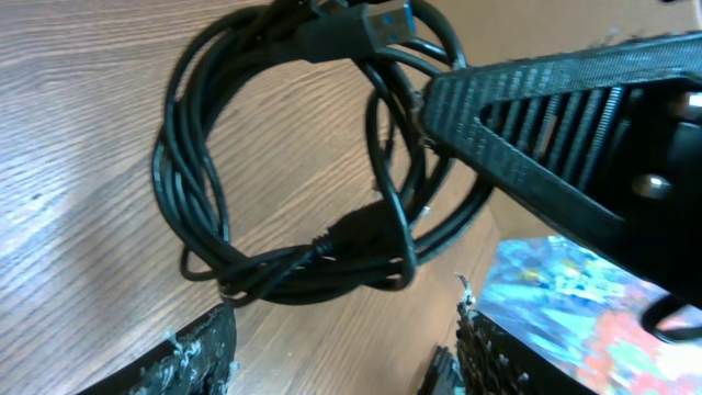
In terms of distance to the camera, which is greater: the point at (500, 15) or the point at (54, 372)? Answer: That would be the point at (500, 15).
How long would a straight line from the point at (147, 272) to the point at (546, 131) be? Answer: About 13.0 inches apart.
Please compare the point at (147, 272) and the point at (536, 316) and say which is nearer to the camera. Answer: That would be the point at (147, 272).
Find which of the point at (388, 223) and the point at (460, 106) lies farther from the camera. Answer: That would be the point at (388, 223).
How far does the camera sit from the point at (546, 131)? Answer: Somewhere near 3.9 inches.
